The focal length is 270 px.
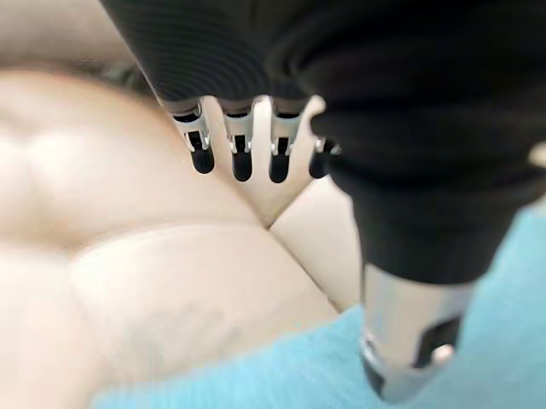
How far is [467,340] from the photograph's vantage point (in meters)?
0.19

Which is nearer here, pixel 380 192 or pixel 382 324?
pixel 380 192

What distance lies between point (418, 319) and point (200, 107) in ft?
0.34

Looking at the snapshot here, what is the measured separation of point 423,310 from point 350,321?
0.530 ft

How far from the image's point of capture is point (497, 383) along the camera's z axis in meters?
0.17

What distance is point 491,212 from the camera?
1.93 inches

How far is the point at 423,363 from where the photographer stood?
0.09 m

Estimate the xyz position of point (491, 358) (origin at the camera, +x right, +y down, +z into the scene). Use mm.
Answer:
(143, 93, 181)

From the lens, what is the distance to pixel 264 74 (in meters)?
0.06

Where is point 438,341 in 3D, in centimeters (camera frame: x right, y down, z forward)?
(4.8, 3.7, 8.2)

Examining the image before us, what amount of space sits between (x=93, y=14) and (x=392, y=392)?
2.111ft

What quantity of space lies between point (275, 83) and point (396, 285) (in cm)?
6.0

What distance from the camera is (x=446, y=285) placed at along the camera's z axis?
6.6cm

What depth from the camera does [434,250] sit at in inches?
2.29

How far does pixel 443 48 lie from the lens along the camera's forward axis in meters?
0.04

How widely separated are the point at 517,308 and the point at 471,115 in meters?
0.23

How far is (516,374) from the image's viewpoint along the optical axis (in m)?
0.17

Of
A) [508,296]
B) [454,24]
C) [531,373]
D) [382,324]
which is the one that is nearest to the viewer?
[454,24]

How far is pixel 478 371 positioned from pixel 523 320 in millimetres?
54

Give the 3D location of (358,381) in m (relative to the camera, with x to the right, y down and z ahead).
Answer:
(0.053, 0.109, 0.183)

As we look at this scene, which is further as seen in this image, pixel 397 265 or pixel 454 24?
pixel 397 265

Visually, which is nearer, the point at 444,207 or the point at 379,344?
the point at 444,207

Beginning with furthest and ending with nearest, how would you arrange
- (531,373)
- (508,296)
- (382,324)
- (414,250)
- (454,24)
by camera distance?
1. (508,296)
2. (531,373)
3. (382,324)
4. (414,250)
5. (454,24)
